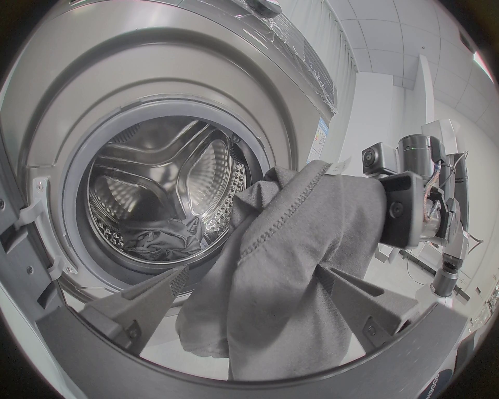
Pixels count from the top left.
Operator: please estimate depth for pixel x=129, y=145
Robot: 27.9 cm.
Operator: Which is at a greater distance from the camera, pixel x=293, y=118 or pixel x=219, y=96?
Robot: Pixel x=293, y=118.
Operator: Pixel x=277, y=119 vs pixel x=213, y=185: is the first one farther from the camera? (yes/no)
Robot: No.
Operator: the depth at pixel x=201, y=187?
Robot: 48.9 cm.
